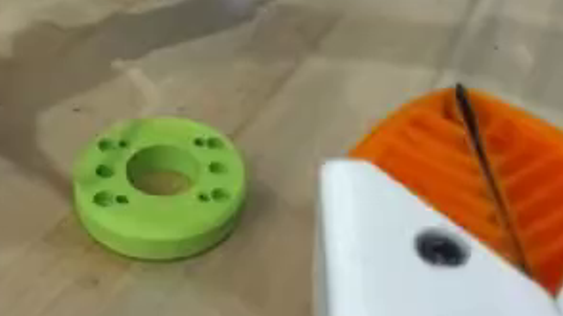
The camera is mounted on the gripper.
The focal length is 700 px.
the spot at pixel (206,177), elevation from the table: 0.8in
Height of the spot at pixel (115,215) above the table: 0.7in
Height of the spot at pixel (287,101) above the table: 0.0in
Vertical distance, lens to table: 11.0in
